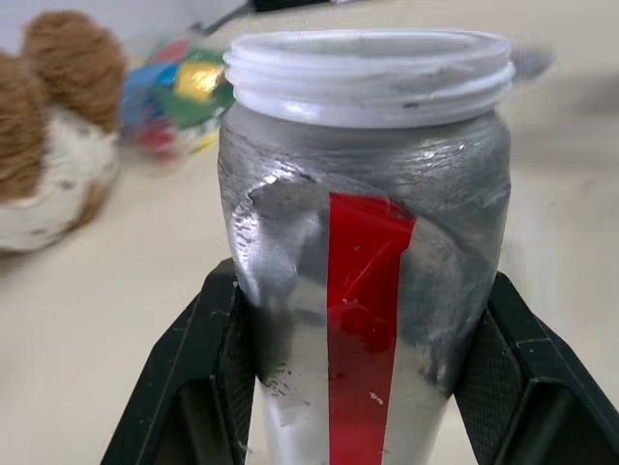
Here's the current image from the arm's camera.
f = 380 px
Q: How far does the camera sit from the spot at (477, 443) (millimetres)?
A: Approximately 70 millimetres.
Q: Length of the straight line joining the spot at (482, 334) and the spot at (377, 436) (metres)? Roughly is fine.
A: 0.03 metres
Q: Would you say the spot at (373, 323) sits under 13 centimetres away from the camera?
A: yes
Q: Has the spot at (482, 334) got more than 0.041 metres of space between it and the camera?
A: yes
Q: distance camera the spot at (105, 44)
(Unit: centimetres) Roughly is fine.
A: Its depth is about 29 centimetres.
